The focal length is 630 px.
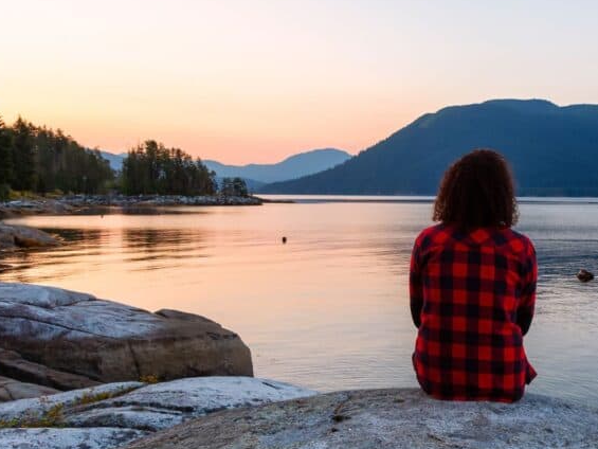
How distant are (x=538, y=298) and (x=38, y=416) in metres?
26.3

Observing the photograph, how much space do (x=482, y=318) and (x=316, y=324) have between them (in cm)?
2065

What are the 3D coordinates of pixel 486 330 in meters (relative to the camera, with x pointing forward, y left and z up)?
(4.78, -1.46, -0.83)

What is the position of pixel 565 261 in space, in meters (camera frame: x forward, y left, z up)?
(45.57, -19.74, -2.72)

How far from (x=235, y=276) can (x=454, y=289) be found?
34247 millimetres

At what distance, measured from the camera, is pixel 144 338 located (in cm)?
1408

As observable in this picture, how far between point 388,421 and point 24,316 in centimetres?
1134

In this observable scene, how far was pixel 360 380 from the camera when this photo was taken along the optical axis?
1751 centimetres

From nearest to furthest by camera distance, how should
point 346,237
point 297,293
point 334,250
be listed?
point 297,293 < point 334,250 < point 346,237

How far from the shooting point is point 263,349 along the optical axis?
69.7ft

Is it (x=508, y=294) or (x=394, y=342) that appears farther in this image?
(x=394, y=342)

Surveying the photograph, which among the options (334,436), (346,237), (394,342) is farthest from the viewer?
(346,237)

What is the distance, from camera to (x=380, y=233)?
79.4m

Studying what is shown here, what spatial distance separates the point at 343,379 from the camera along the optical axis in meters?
17.7

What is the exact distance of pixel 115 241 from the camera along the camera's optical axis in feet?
199

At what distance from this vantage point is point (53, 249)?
5267 centimetres

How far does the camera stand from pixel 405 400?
5230 millimetres

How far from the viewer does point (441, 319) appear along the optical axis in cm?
487

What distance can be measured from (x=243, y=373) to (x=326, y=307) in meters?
13.7

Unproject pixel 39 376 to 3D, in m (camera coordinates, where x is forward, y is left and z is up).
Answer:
(12.58, 5.14, -3.03)

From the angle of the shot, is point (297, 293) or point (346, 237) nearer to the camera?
point (297, 293)

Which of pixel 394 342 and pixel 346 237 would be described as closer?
pixel 394 342

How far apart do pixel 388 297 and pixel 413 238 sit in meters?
38.1
